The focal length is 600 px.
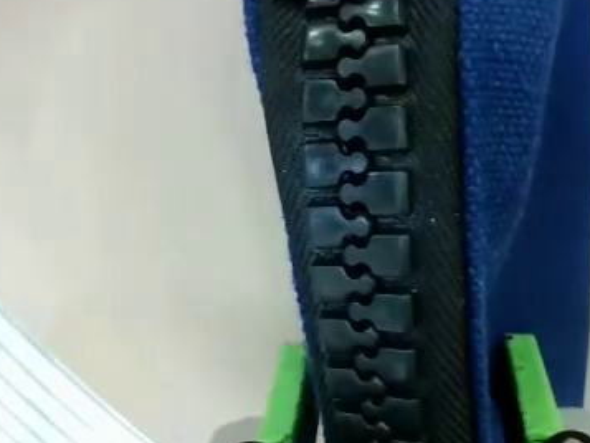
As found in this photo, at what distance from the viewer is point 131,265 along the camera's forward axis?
0.195 m

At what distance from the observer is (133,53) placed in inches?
6.68

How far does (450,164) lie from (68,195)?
147 mm

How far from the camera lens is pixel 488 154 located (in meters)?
0.082

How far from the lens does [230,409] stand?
206 millimetres

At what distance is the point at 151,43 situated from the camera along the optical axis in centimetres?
16.7

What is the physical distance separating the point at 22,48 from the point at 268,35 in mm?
130

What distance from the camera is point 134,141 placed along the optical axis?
179 millimetres

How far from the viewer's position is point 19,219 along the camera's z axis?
20.1 cm

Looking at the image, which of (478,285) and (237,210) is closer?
(478,285)

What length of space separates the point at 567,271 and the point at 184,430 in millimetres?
147

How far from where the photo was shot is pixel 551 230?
147 millimetres

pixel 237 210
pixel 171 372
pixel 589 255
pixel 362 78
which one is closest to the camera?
pixel 362 78

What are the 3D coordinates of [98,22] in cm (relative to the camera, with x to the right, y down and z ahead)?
(-6.0, -5.9, 16.9)

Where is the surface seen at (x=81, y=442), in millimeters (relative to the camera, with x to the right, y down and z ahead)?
(-173, 173, 440)

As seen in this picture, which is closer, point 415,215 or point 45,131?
point 415,215
